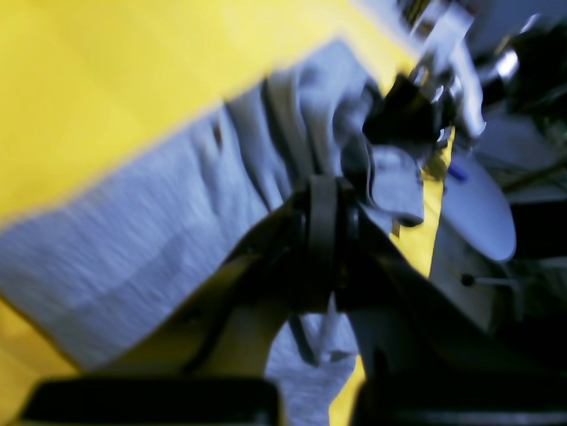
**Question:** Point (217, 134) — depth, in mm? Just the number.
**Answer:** 234

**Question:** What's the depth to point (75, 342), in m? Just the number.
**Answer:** 0.149

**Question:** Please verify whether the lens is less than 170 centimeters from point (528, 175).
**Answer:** Yep.

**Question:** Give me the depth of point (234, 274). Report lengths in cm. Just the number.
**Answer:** 7.6

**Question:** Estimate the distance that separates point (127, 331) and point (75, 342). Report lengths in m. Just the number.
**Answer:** 0.020

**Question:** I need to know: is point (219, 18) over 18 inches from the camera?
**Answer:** Nope.

